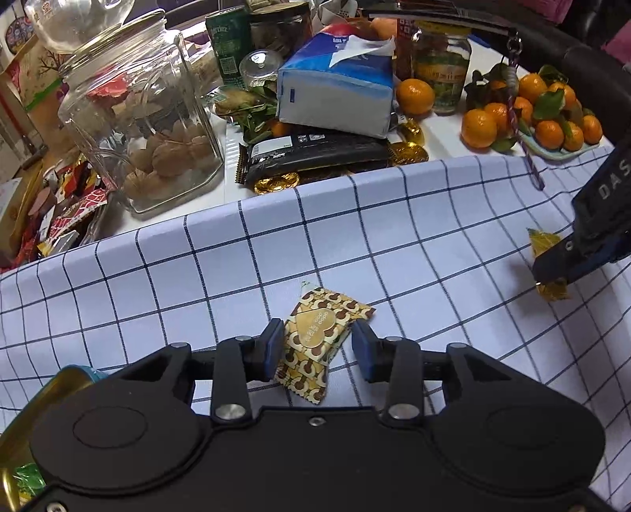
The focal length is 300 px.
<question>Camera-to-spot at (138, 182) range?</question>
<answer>Approx. 9.4 inches.</answer>
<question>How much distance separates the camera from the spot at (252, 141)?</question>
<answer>Approx. 10.5 inches.</answer>
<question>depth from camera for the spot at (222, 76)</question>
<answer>Approx. 13.3 inches.</answer>
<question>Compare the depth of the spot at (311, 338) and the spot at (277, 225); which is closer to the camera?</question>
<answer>The spot at (311, 338).</answer>
